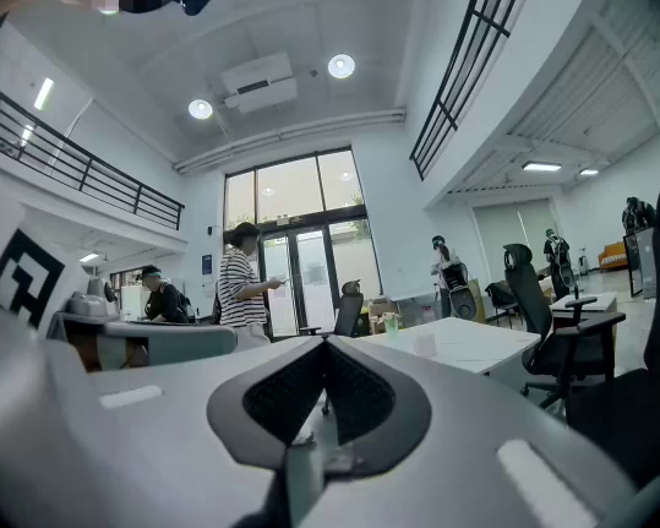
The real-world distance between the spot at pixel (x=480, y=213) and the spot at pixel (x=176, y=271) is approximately 7.23 metres.
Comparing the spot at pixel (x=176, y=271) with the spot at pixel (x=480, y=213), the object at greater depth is the spot at pixel (x=176, y=271).
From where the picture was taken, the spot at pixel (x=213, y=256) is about 3.79 metres away.
